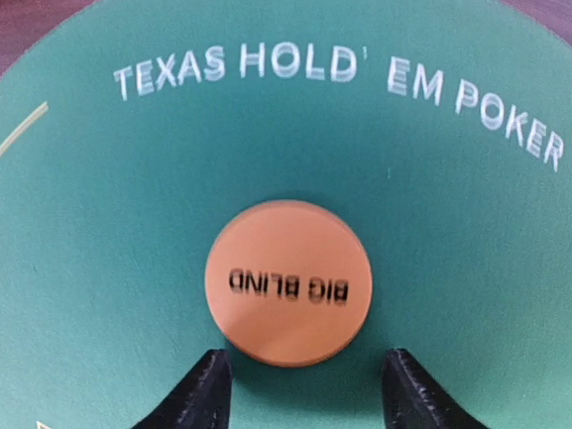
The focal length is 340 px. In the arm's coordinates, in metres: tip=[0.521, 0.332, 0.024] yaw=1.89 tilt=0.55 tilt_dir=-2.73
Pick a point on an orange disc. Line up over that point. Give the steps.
Orange disc: at (290, 287)
Going straight down, the gripper lands at: (306, 368)
Offset right in the image ~ -0.004 m
Offset up in the image ~ 0.026 m
Image right, in the arm's axes = (cos(yaw), sin(yaw)) = (cos(1.89), sin(1.89)) = (-0.314, 0.949)
Image up, in the arm's axes = (-sin(yaw), cos(yaw)) = (-0.949, -0.314)
Move = offset right * image right + offset up * image up = -0.004 * (-0.314, 0.949) + 0.026 * (-0.949, -0.314) = (-0.023, -0.012) m
Target = tip + move = (0.521, 0.332) + (-0.023, -0.012) = (0.498, 0.320) m
Length of the move = sqrt((-0.023)**2 + (-0.012)**2) = 0.026 m
Lined up to begin with (within 0.02 m)? 0.026 >= 0.02, so no
